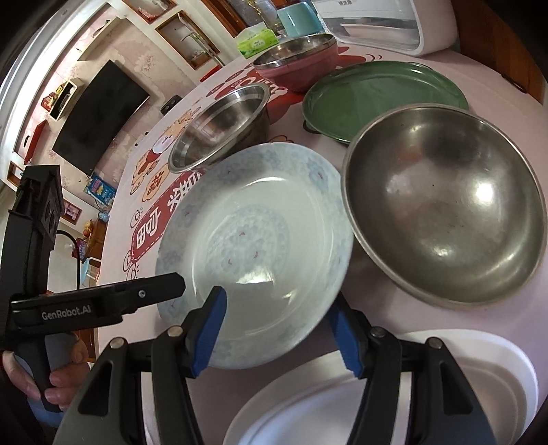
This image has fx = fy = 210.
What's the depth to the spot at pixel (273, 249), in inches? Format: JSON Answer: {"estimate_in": 6.2}
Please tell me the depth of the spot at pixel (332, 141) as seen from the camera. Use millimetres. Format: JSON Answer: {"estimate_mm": 182}
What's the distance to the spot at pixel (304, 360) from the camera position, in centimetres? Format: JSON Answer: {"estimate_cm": 11.6}
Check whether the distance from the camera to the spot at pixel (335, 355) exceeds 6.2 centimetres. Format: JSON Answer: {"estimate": true}
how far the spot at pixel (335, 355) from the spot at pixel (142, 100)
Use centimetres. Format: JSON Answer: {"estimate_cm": 219.7}
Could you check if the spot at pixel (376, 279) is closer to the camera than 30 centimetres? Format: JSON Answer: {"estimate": true}
